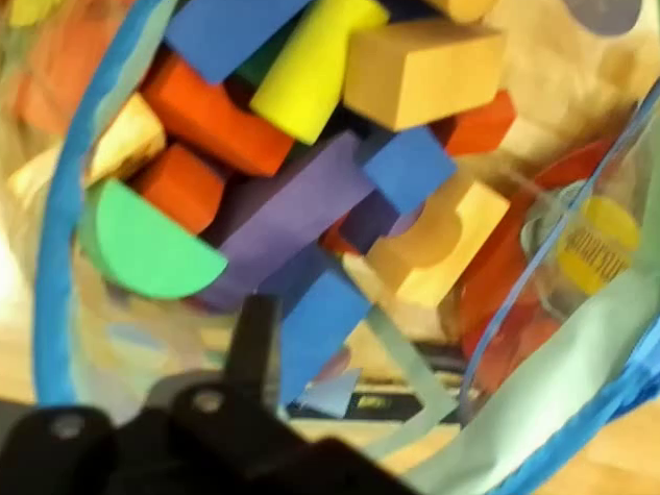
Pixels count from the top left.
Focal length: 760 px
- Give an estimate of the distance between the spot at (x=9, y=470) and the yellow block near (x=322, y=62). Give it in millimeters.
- 299 mm.
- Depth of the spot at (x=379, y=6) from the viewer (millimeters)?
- 364 mm.
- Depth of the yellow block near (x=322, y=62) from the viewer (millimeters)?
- 370 mm.
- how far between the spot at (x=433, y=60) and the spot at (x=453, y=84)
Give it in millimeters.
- 22 mm.
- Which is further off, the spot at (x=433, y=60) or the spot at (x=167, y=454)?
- The spot at (x=433, y=60).
